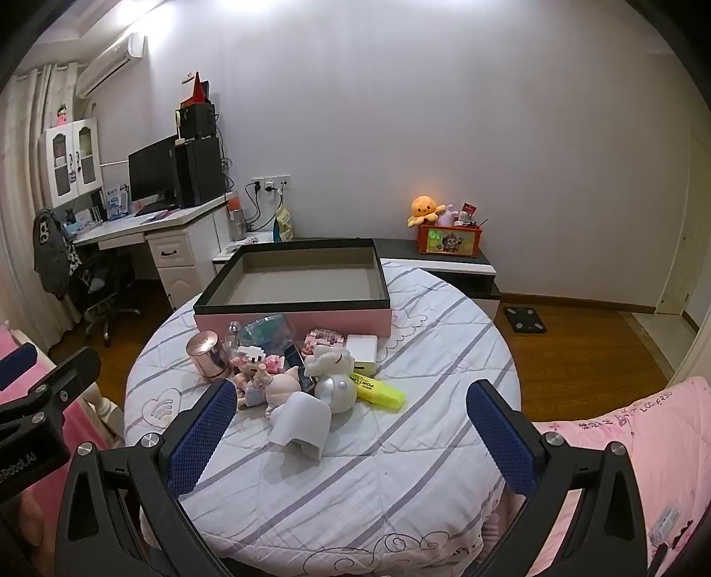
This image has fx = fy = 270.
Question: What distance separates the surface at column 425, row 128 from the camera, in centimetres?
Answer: ~120.9 cm

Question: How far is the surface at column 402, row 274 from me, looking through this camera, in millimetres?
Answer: ~522 mm

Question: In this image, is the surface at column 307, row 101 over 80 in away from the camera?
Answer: no

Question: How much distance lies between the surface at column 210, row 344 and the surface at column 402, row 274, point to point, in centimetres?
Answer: ~36.7 cm

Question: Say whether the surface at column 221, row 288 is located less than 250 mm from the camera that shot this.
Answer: no

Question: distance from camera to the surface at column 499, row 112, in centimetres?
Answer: ~106.8 cm

